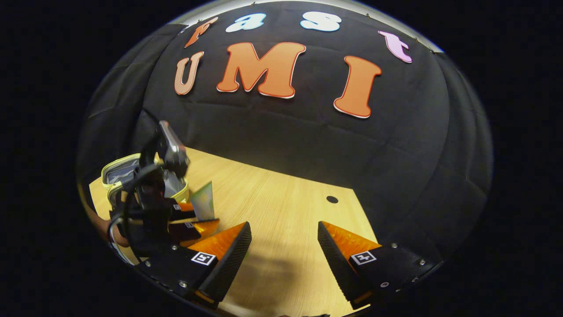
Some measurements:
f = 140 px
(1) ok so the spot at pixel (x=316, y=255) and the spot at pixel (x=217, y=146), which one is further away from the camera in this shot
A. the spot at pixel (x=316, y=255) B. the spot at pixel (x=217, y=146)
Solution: B. the spot at pixel (x=217, y=146)
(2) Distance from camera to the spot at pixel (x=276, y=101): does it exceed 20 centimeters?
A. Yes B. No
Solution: A. Yes
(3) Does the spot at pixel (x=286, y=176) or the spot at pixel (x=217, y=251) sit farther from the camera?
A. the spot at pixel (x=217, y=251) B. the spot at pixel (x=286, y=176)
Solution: B. the spot at pixel (x=286, y=176)
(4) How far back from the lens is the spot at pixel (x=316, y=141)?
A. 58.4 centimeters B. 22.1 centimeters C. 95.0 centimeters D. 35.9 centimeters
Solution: A. 58.4 centimeters
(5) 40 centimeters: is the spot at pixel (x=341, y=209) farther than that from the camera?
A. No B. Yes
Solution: B. Yes
